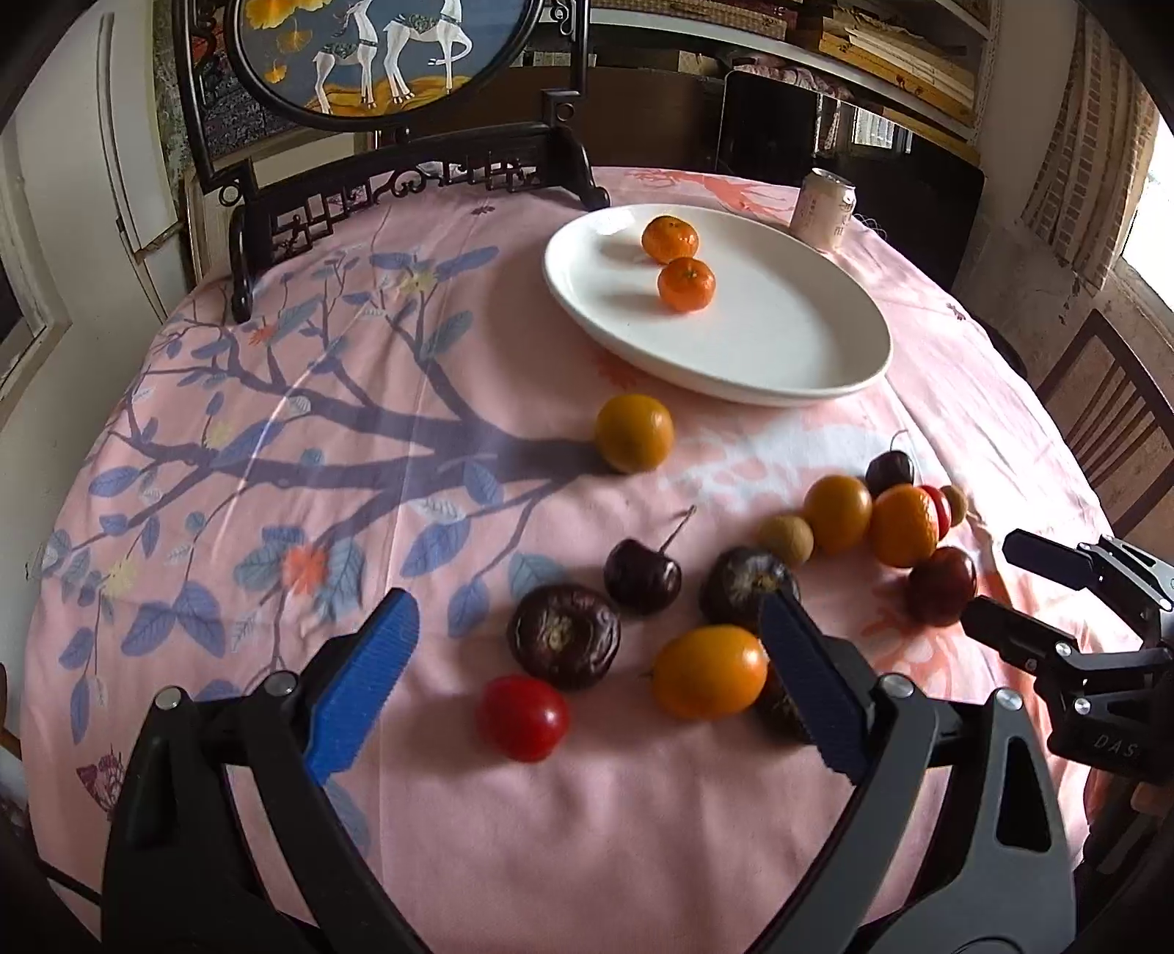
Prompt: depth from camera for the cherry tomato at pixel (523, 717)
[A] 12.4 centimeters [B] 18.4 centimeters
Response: [A]

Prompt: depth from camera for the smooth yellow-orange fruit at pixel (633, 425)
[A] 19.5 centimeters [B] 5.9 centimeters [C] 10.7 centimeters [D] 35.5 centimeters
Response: [A]

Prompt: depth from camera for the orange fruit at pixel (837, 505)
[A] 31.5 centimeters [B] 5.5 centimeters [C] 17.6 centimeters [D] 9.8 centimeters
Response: [C]

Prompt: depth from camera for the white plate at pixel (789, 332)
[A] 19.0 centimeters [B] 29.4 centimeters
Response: [B]

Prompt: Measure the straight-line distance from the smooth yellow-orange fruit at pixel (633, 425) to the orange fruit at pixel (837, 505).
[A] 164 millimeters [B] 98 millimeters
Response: [B]

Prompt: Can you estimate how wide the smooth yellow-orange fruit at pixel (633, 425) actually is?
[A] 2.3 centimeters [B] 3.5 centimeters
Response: [B]

